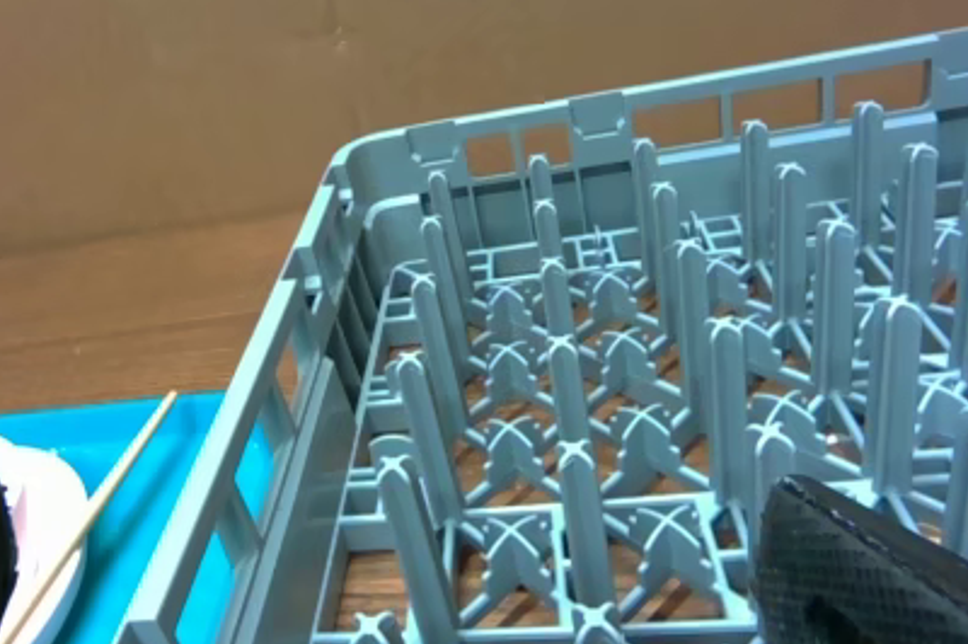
> The stick at pixel [139, 444], relative to the gripper: left side or right side?
a: left
b: right
a: left
> Check the distance from my fingertips to the grey dish rack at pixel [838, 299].
a: 27cm
b: 60cm
c: 132cm
d: 12cm
a: 27cm
> How much further along its pointing direction must the tool tip go to reach the level of the stick at pixel [139, 444]?
a: 22cm
b: 13cm
c: 7cm
a: 22cm
